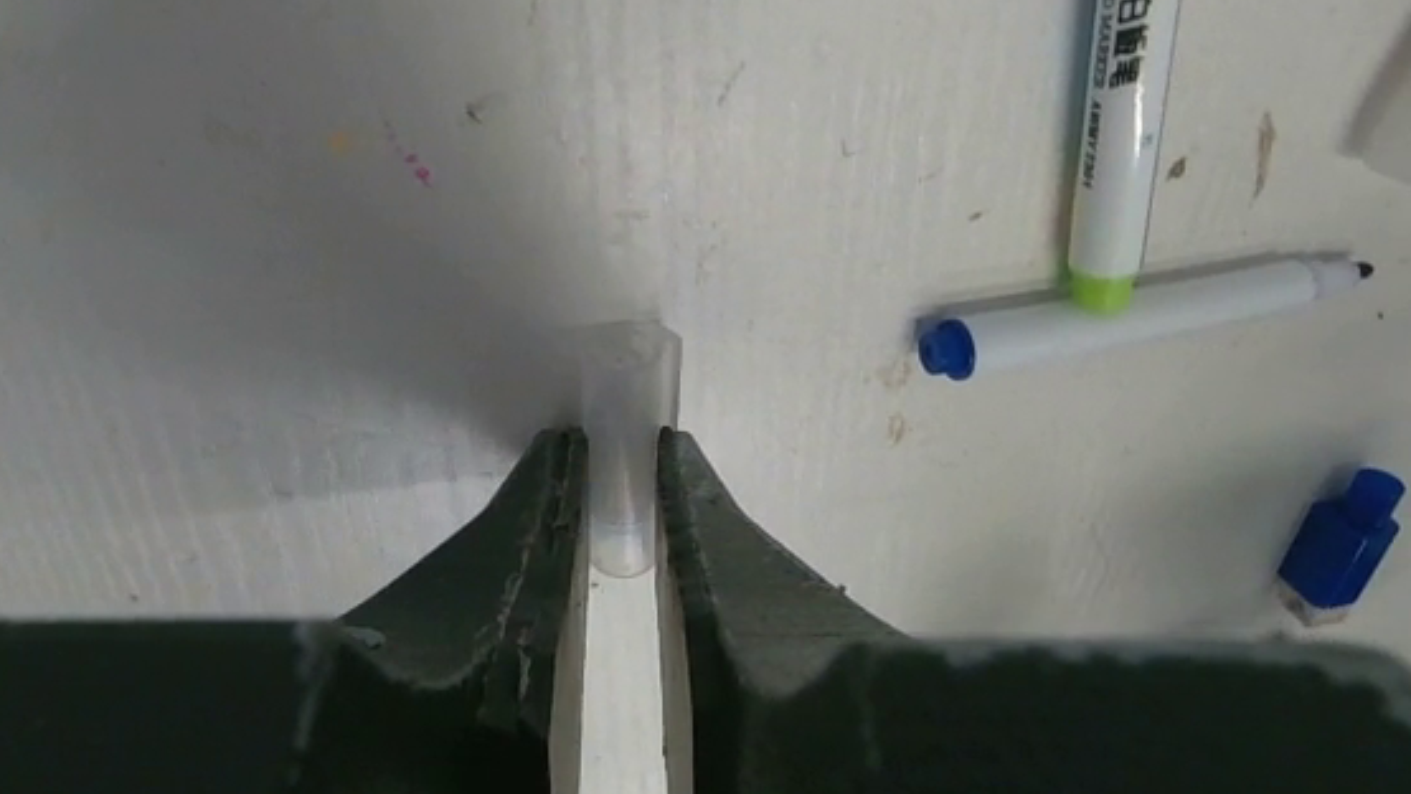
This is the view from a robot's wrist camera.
What's the span of the blue cap at (1346, 533) along its longest direction?
0.034 m
